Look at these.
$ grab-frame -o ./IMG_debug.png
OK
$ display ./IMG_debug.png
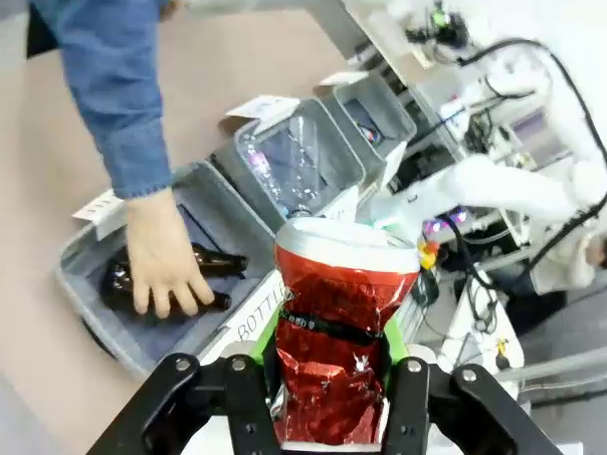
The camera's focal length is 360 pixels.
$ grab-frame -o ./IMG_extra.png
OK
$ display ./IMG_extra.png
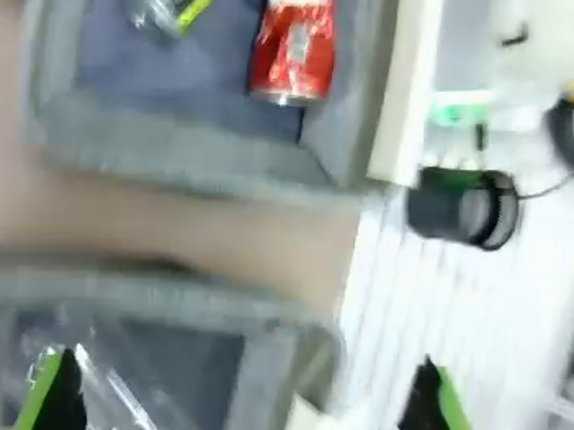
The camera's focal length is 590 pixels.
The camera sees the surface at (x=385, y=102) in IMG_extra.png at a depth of 0.367 m.
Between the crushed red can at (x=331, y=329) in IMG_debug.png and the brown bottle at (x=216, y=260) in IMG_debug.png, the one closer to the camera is the crushed red can.
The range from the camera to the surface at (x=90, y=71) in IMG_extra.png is 0.358 m.
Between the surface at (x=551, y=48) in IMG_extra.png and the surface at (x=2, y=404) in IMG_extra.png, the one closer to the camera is the surface at (x=2, y=404) in IMG_extra.png.
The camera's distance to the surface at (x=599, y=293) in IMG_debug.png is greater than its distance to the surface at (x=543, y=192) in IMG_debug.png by 1.552 m.
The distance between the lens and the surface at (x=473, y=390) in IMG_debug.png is 0.095 m.
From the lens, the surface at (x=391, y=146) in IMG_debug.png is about 1.047 m away.
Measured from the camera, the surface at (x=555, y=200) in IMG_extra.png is 0.736 m away.
